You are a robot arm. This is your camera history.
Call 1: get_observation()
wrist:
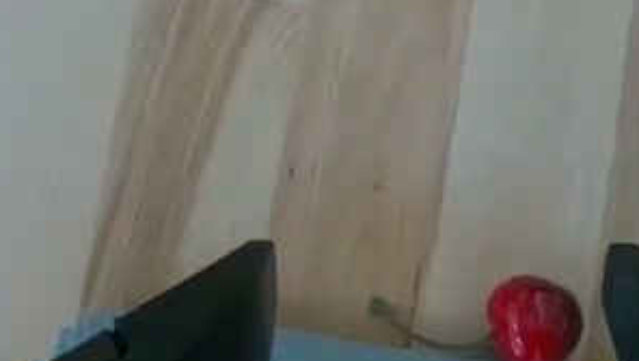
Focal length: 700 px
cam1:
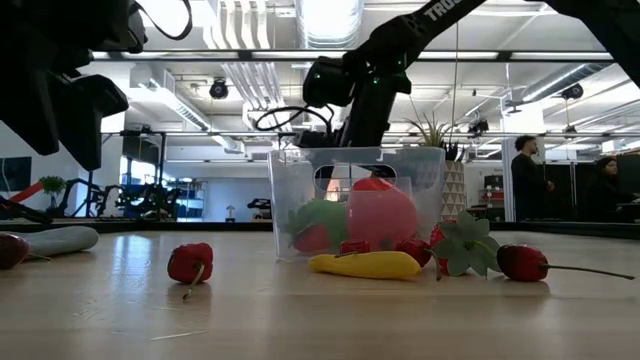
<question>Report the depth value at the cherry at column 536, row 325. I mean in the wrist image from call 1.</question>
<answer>Along the camera's viewing axis, the cherry at column 536, row 325 is 167 mm out.</answer>
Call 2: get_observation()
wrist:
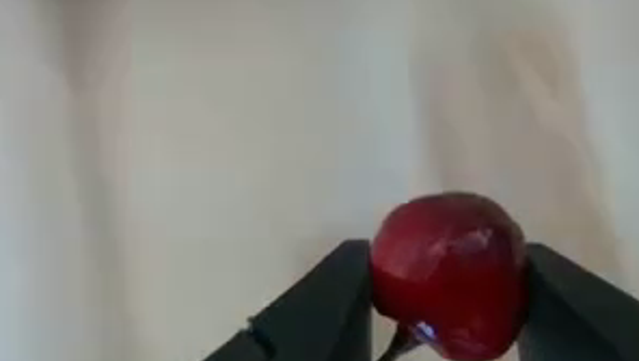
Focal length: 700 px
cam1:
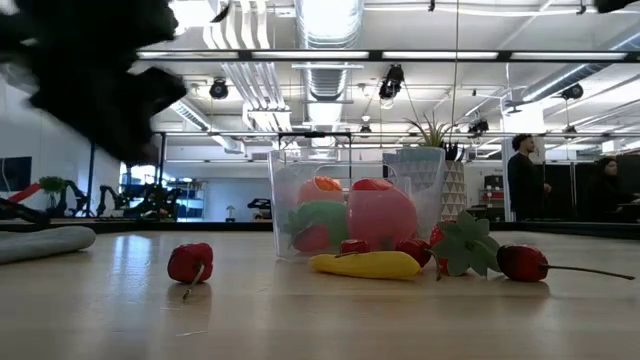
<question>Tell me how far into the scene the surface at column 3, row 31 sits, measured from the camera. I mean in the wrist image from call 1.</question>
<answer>The depth of the surface at column 3, row 31 is 187 mm.</answer>
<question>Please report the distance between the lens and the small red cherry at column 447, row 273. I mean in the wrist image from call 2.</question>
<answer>Looking through the camera, the small red cherry at column 447, row 273 is about 93 mm away.</answer>
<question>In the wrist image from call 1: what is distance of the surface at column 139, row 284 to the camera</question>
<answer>Measured from the camera, the surface at column 139, row 284 is 185 mm away.</answer>
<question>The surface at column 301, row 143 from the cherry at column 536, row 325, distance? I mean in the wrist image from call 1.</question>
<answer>Going straight from the surface at column 301, row 143 to the cherry at column 536, row 325 covers 75 mm.</answer>
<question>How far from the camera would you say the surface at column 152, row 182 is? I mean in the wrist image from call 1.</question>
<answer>The camera is separated from the surface at column 152, row 182 by 185 mm.</answer>
